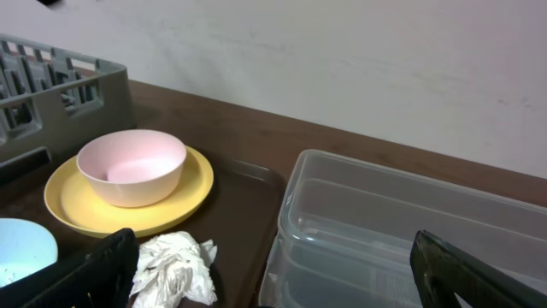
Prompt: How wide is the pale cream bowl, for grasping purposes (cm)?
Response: 10.6 centimetres

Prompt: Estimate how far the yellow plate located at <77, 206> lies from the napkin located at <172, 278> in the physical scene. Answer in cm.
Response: 16.0 centimetres

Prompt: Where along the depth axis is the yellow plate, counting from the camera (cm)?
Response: 30.3 centimetres

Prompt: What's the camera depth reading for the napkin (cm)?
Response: 22.6 centimetres

